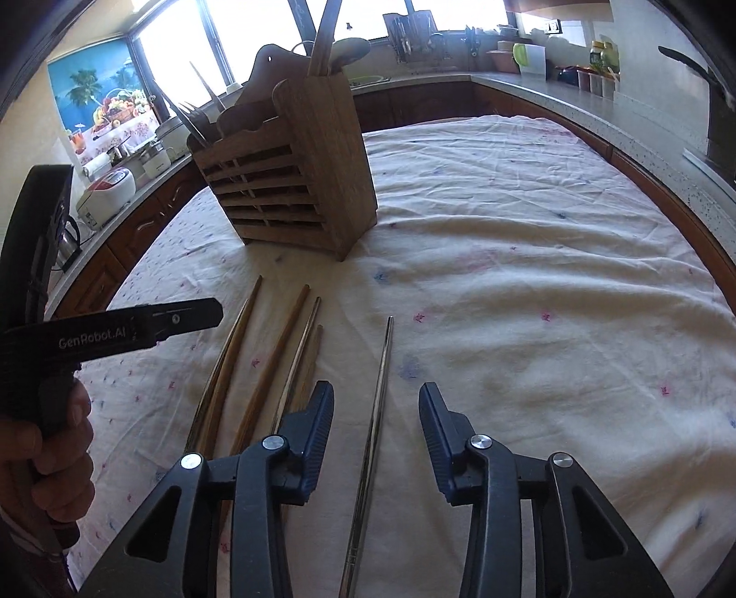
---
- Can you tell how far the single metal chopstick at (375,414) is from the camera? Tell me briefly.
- 5.1 in.
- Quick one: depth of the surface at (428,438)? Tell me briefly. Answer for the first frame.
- It's roughly 3.9 in from the lens.
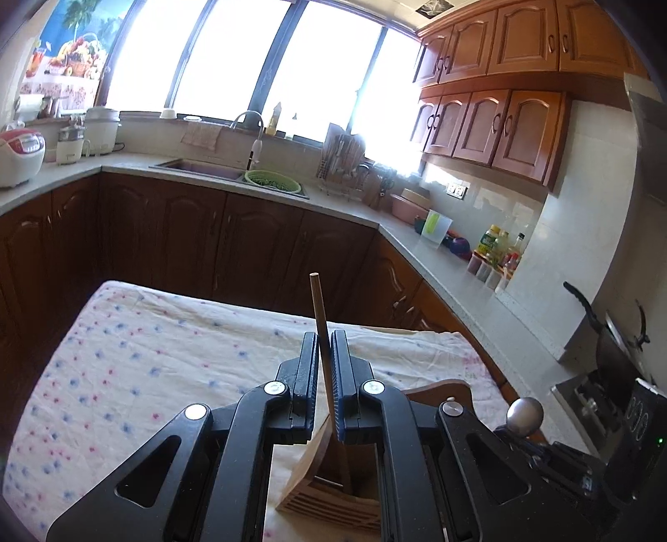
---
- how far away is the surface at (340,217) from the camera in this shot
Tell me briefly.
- 45.5 in from the camera.
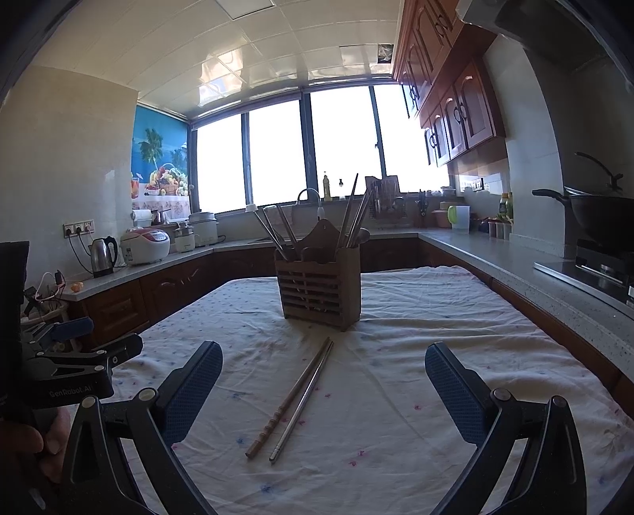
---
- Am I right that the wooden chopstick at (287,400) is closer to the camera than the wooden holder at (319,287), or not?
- yep
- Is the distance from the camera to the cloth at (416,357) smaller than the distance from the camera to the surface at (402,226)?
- yep
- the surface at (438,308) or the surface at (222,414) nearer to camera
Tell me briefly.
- The nearer one is the surface at (222,414).
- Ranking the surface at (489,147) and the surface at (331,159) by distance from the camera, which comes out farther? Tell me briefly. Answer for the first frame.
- The surface at (489,147), it's more distant.
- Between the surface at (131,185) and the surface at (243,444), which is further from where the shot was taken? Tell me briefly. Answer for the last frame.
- The surface at (131,185) is deeper.
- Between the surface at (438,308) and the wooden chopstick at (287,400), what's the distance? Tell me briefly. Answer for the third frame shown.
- approx 13.3 in
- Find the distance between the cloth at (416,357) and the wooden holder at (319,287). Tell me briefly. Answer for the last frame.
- I'd say 7.6 in.
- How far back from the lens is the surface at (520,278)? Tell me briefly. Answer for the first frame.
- 6.3 in or so.
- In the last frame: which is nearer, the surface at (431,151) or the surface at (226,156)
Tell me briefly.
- That would be the surface at (431,151).
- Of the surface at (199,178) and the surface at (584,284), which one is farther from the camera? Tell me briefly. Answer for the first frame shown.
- The surface at (199,178) is deeper.
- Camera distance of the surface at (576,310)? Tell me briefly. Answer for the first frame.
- The surface at (576,310) sits about 5.3 in away.
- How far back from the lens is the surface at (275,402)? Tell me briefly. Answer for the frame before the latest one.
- It's 3.1 in away.
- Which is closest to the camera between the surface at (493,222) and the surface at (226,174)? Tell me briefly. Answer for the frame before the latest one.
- The surface at (493,222) is closest.
